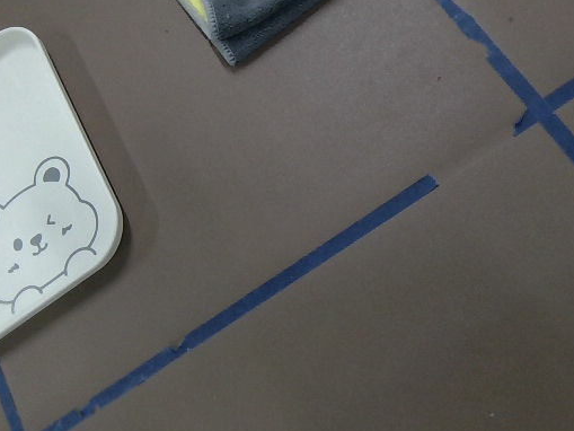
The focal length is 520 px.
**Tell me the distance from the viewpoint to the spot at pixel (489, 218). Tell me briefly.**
It's 29.5 cm away.

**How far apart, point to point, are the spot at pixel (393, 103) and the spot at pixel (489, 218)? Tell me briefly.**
The distance is about 9.3 cm.

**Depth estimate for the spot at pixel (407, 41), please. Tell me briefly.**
About 33.1 cm from the camera.

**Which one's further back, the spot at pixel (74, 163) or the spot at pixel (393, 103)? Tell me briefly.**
The spot at pixel (74, 163).

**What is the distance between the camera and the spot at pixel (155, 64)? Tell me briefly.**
That's 38.9 cm.

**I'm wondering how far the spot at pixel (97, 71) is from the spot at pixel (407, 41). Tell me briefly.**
Estimated: 23.4 cm.

